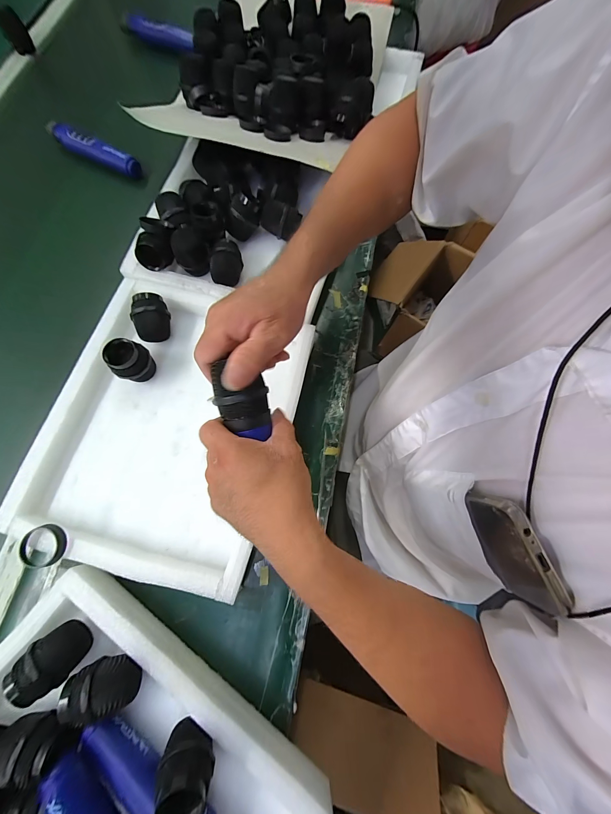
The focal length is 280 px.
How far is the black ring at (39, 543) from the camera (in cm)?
31.6
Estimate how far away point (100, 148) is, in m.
0.507
